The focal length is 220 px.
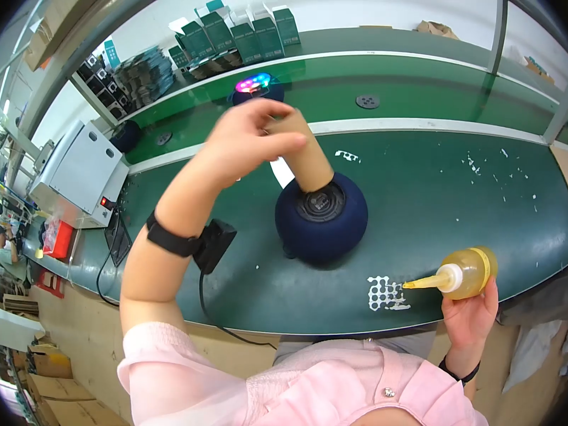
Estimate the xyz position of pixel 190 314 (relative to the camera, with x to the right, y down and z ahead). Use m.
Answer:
(-0.178, 0.195, 0.358)

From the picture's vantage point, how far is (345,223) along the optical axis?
27.3cm

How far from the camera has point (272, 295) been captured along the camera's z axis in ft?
1.088

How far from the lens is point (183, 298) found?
0.365 meters

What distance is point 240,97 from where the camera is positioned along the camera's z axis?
467 mm

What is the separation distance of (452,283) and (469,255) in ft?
0.178

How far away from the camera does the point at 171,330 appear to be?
7.42 inches

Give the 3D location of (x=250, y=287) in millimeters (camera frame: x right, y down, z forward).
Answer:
(-56, 123, 346)

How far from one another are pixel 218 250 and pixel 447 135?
21.21 inches

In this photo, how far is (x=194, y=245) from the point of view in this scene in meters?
0.236

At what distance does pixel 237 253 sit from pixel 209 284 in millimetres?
77

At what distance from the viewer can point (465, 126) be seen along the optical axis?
39.6 cm

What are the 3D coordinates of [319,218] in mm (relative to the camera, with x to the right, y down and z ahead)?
(45, 7, 273)

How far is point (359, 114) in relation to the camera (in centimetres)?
76.5

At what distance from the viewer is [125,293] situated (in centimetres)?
20.1
